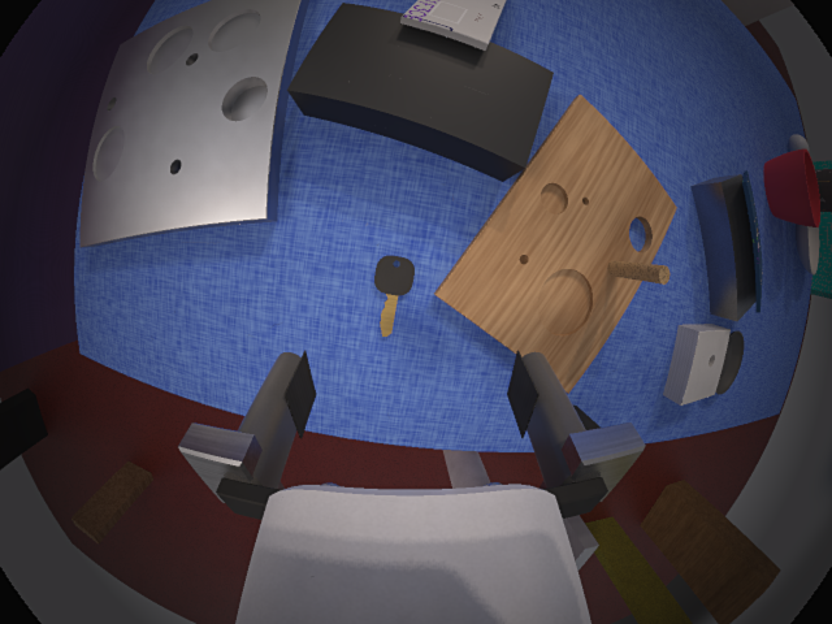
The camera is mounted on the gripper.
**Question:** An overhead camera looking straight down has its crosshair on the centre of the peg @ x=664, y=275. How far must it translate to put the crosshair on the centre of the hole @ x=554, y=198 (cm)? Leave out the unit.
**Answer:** 6.6

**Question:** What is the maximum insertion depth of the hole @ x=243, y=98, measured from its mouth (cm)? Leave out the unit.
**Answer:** 1.3

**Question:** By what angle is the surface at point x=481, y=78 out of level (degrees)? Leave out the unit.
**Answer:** 0

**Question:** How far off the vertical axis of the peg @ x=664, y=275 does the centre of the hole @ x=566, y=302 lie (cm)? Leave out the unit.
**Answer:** 4.6

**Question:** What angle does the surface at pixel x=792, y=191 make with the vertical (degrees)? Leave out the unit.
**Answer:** 7

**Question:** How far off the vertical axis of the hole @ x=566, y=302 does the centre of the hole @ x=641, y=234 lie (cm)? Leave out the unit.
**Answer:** 8.6

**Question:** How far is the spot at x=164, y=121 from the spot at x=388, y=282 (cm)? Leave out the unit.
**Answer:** 20.4

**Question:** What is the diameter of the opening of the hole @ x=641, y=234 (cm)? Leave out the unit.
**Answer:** 2.7

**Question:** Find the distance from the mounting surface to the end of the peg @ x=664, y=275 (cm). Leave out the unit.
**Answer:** 5.0

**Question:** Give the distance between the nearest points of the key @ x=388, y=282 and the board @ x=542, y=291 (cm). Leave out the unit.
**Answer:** 1.4

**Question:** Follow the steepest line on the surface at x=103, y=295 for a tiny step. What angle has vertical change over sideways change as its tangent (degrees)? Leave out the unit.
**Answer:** 0

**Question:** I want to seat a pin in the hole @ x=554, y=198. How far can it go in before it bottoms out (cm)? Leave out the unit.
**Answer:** 0.4

